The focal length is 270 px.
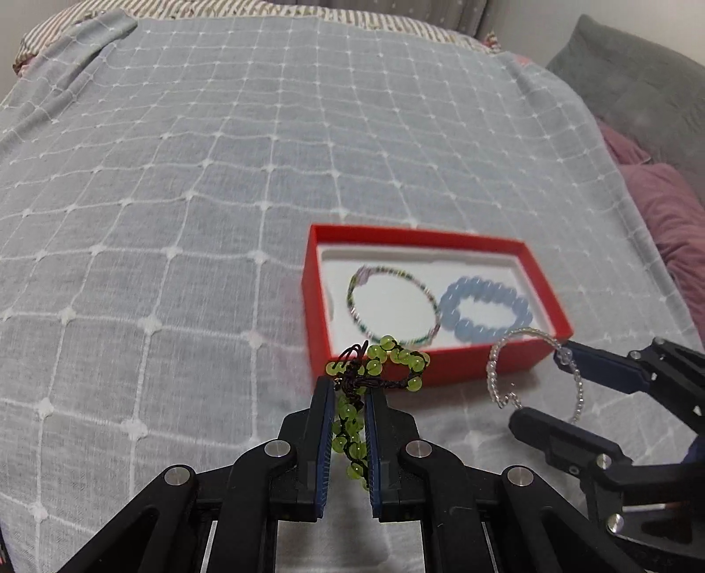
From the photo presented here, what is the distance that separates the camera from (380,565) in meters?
0.13

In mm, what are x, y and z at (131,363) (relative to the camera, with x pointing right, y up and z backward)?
(-142, -44, -163)

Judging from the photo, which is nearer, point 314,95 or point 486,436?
point 486,436

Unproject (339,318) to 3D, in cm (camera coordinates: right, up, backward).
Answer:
(-0.7, -1.3, -18.5)

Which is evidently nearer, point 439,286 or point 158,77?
point 439,286

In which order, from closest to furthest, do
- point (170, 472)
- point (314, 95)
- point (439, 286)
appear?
point (170, 472), point (439, 286), point (314, 95)

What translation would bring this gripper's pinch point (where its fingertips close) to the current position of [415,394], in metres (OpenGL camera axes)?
(0.043, -0.032, -0.072)

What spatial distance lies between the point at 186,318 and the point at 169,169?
186 mm

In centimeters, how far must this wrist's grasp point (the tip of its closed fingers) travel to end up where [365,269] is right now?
9.3

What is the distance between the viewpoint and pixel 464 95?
533mm

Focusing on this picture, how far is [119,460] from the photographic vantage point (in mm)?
127

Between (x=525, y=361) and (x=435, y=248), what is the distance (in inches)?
4.43

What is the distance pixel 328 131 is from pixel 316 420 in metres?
0.38

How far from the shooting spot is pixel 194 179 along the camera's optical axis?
0.884 feet

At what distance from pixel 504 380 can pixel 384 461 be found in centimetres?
18.7

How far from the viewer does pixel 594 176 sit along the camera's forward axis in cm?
43.6

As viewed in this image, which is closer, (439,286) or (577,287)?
(439,286)

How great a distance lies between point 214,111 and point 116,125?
0.15m

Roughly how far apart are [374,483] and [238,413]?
12.6 cm

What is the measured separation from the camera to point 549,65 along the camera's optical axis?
1.27 meters

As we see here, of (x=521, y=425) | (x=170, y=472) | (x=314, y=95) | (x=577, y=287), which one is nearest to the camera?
(x=170, y=472)

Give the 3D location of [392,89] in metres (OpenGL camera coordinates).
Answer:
(0.076, 0.389, -0.501)

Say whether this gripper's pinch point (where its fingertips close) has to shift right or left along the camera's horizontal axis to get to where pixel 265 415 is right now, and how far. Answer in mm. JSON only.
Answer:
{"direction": "left", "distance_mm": 51}

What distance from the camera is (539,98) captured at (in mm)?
511

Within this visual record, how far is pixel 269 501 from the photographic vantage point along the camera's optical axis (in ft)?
0.20

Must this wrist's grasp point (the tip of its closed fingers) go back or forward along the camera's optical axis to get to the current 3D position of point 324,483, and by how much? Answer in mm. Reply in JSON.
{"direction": "back", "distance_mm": 60}

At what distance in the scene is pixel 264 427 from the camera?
0.551 ft
